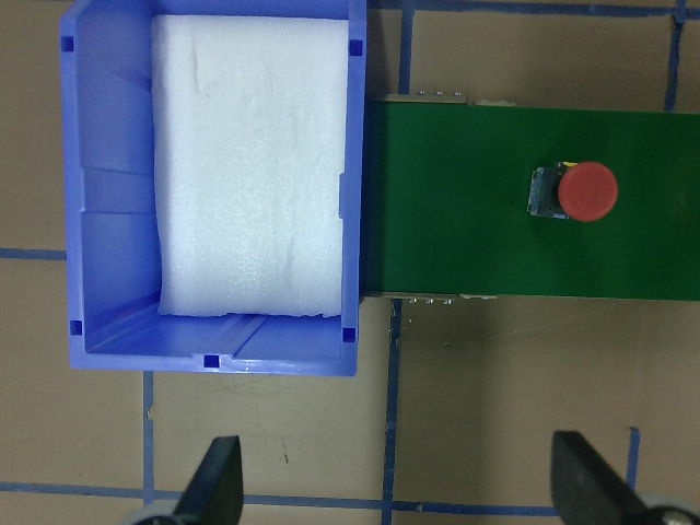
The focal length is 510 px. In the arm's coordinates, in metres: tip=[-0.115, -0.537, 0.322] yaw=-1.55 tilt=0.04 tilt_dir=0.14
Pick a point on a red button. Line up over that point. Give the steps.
Red button: at (588, 185)
Going straight down, the gripper lands at: (370, 300)
Error right in the picture ≈ 0.142 m
Error up in the picture ≈ 0.094 m
Picture right, in the arm's axes = (cos(yaw), sin(yaw)) = (cos(-1.55), sin(-1.55)) = (0.021, -1.000)
Picture up, in the arm's axes = (-sin(yaw), cos(yaw)) = (1.000, 0.021)
Move = error right * picture right + error up * picture up = 0.142 * (0.021, -1.000) + 0.094 * (1.000, 0.021) = (0.097, -0.140) m
Goal = tip + move = (-0.115, -0.537) + (0.097, -0.140) = (-0.018, -0.677) m
Length of the move = sqrt(0.097^2 + (-0.140)^2) = 0.170 m
Lined up before the move (within 0.02 m)? 0.170 >= 0.02, so no
